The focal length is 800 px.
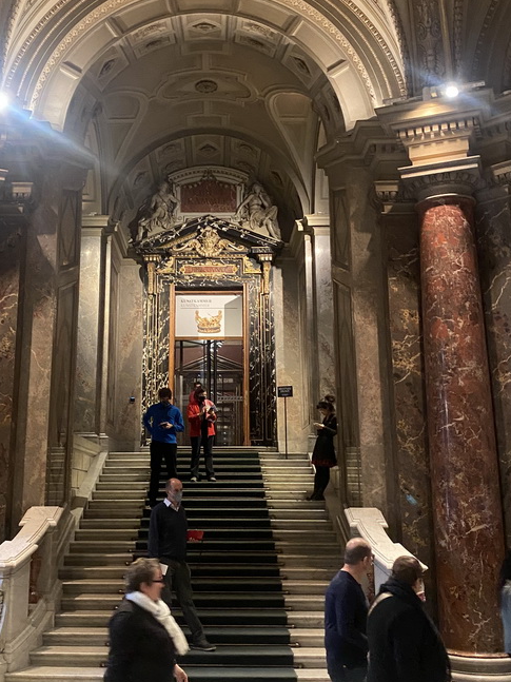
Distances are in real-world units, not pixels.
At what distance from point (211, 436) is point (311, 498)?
159 cm

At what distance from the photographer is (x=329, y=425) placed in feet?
33.2

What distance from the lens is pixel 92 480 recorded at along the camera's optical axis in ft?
36.2

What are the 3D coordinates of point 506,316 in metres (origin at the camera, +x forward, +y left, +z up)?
(7.93, -2.41, 0.24)

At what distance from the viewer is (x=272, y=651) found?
7.05 meters

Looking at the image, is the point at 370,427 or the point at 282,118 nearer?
the point at 370,427

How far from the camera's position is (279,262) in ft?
51.3

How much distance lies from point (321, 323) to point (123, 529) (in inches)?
203

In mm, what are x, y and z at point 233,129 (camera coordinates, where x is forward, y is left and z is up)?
(14294, 399, 3793)

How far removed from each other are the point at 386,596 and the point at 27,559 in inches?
177

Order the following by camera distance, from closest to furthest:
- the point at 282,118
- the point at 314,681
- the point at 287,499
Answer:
the point at 314,681 → the point at 287,499 → the point at 282,118

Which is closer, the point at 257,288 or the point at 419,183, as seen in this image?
the point at 419,183

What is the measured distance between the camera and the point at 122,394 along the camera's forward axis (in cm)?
1468

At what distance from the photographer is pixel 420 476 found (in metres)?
8.09

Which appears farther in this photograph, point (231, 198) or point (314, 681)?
point (231, 198)

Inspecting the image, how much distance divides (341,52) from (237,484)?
5.63 metres

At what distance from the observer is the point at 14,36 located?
28.9ft

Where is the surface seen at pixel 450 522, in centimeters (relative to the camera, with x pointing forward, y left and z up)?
(748, -176, -164)

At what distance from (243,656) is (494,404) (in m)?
3.28

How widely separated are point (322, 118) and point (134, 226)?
604cm

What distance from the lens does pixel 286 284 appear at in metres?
15.5

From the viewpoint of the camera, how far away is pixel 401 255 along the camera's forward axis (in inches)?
337

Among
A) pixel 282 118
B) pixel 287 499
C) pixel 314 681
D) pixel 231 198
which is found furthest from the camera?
pixel 231 198
